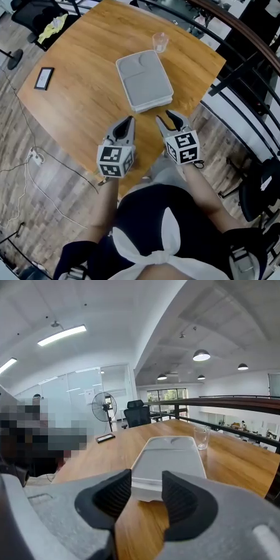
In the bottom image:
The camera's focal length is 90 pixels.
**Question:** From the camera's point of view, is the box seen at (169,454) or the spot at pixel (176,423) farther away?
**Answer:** spot at pixel (176,423)

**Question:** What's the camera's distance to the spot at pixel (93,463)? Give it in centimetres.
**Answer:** 45.2

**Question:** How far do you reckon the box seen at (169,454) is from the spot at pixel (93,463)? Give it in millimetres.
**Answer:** 402

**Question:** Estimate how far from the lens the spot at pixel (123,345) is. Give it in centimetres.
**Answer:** 273.7

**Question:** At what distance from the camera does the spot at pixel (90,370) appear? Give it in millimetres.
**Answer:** 2798

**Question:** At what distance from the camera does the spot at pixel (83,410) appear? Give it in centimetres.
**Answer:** 290.3

